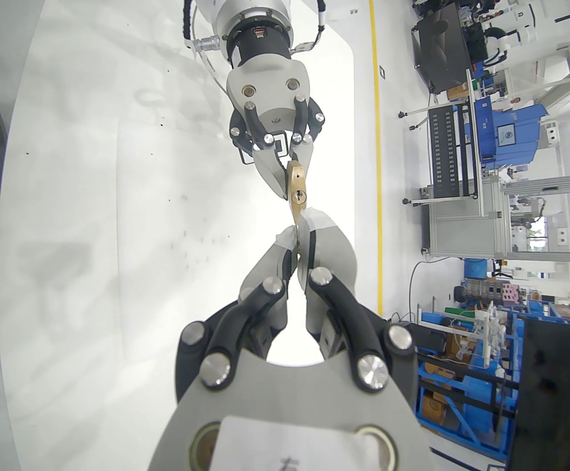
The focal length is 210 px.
From the surface at (148, 204), how far is the surface at (468, 435)? Give it in feet. No need to be exact. Leave out the unit.
10
Distance of the surface at (148, 204) from the lens? Give it in feet. No need to be exact. Leave out the unit.
1
Need the farther of the surface at (71, 414) and the surface at (433, 307) from the camera.
surface at (433, 307)
Find the distance between the surface at (468, 435) and the camera. Give it in feet. No need to be exact. Leave out the unit.
6
Distance of the surface at (375, 156) from the lens? Give it in feet. No need to be exact. Leave out the unit.
7
